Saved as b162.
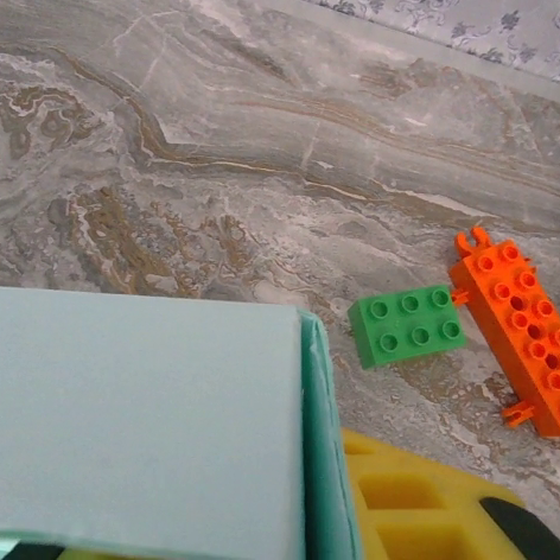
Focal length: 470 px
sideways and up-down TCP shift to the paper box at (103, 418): 28 mm to the left; 22 mm up
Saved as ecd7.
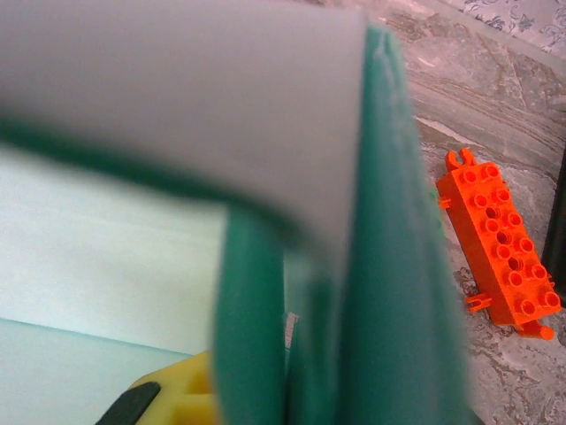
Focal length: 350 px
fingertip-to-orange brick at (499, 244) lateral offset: 127 mm to the right
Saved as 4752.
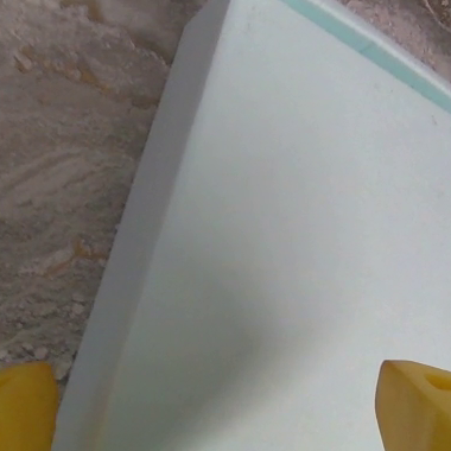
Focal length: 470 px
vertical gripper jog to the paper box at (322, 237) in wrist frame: 17 mm up
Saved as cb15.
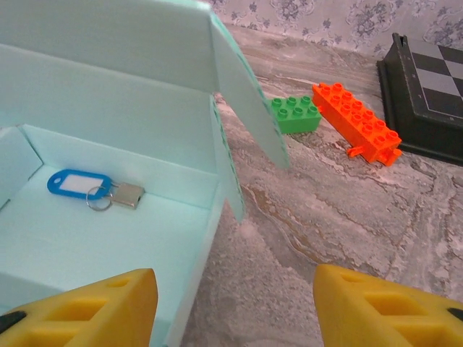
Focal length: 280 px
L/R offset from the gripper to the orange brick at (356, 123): 120 mm to the right
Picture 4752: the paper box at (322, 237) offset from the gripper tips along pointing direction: 33 mm
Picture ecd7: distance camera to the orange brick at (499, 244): 203 mm
